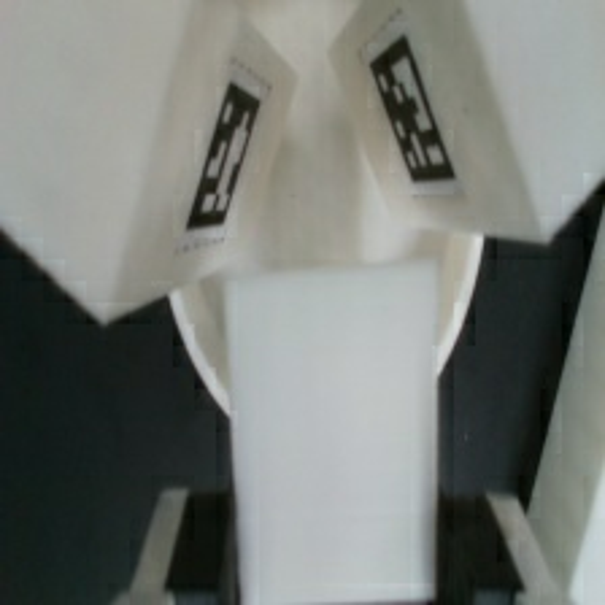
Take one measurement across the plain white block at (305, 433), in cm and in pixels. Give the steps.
Physical size: about 3.8 cm
Endpoints: (233, 433), (436, 433)
Apparent size = 436 - 233 = 203 px
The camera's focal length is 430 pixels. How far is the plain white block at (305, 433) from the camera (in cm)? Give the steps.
Distance from the camera = focal length * physical size / apparent size = 430 * 3.8 / 203 = 8.0 cm
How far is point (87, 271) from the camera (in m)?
0.068
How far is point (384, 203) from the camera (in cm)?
15.1
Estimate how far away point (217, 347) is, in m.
0.149
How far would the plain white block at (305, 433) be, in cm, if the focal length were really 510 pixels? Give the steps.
Distance from the camera = focal length * physical size / apparent size = 510 * 3.8 / 203 = 9.5 cm
